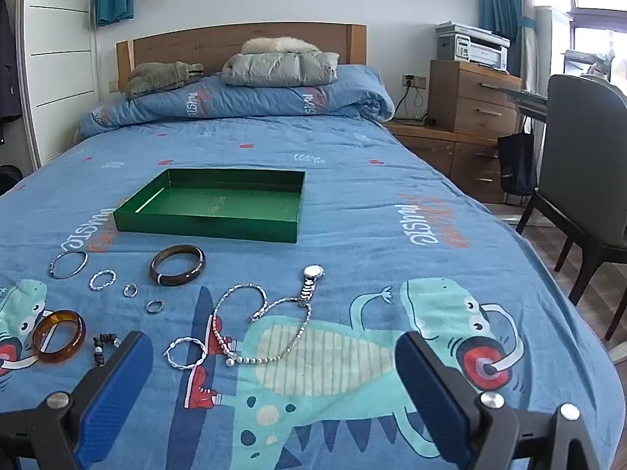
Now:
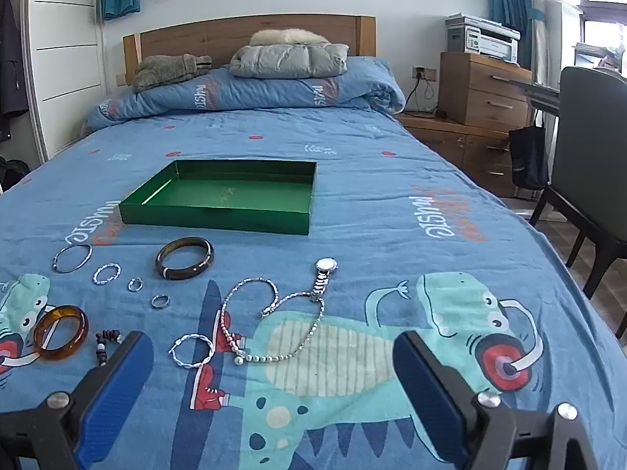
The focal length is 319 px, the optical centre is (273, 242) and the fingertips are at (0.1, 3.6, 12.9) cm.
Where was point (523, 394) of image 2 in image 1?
[504, 393]
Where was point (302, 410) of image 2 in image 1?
[290, 408]
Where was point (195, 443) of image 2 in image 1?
[190, 440]
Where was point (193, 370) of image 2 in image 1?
[187, 372]
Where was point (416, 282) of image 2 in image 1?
[400, 288]
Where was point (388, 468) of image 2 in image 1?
[372, 462]
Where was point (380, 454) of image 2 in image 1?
[364, 450]
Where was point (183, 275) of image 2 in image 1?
[176, 281]
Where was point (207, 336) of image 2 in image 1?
[200, 340]
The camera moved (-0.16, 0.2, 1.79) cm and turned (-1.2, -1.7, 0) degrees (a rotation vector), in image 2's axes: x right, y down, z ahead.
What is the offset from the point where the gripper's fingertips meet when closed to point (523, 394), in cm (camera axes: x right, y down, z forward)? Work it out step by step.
Same point in image 1: (504, 393)
Lens distortion: too large to triangulate
Depth ≈ 19.5 cm
Right of the camera ≈ 22.4 cm
Down from the camera ≈ 13.6 cm
Offset = (right, down, depth) - fingertips = (22.4, 13.6, 19.5) - (0.1, 3.6, 12.9) = (22.3, 10.0, 6.6) cm
Would closing now pinch that exact spot? no
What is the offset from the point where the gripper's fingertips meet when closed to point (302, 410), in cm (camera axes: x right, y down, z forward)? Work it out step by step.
Same point in image 1: (290, 408)
Lens distortion: large, but it mostly cancels out here
With the camera's turn undone = (290, 408) rotated by (1.2, 1.7, 0) degrees = (299, 400)
Parallax in y = 400 - 410 = -10 px
Pixels from centre = 400 - 242 = 158 px
Depth = (focal length · move down - pixels from centre · move ahead) / parallax = (319 · 0.2 - 158 · 1.79) / (-10) = (63.8 - 282.82) / (-10) = -219.02 / (-10) = 21.9 cm
Right of the camera ≈ 2.2 cm
Down from the camera ≈ 12.9 cm
Offset = (right, down, depth) - fingertips = (2.2, 12.9, 21.9) - (0.1, 3.6, 12.9) = (2.1, 9.3, 9.0) cm
Would closing now pinch that exact spot? no
